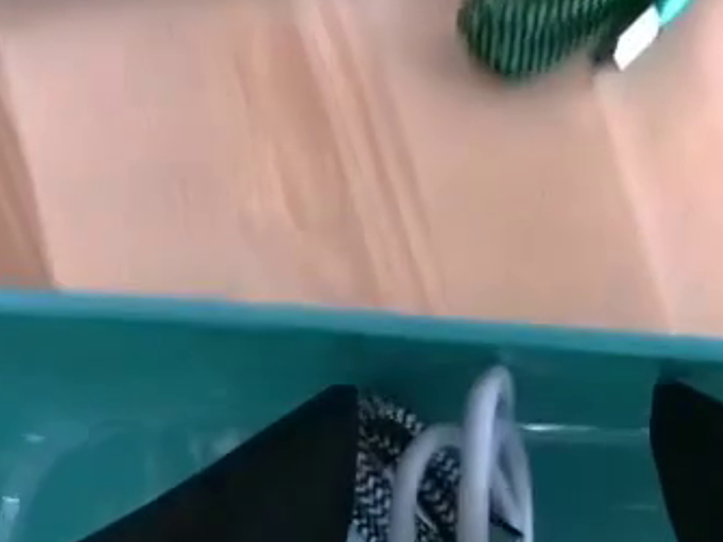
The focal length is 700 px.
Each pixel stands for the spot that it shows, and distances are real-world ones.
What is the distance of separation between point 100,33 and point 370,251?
0.258 feet

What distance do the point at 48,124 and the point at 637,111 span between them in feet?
0.433

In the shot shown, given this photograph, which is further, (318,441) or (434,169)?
(434,169)

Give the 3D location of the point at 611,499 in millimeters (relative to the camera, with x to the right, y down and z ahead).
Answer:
(52, 48, 139)

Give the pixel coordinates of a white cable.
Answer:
(493, 467)

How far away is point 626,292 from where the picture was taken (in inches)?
5.83

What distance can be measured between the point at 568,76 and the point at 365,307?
0.226ft

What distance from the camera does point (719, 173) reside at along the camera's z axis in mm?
148

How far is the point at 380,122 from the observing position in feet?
0.516

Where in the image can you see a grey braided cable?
(376, 484)

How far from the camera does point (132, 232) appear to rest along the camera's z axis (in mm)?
162

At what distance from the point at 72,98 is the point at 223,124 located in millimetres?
35

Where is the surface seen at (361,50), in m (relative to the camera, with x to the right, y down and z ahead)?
(0.001, -0.049, 0.159)

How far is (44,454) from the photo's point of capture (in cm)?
15.3

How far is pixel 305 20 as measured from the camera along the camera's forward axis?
0.161 meters

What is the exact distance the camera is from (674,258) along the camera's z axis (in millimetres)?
148

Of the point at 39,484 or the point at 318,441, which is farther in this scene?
the point at 39,484

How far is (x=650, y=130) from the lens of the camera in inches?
5.91
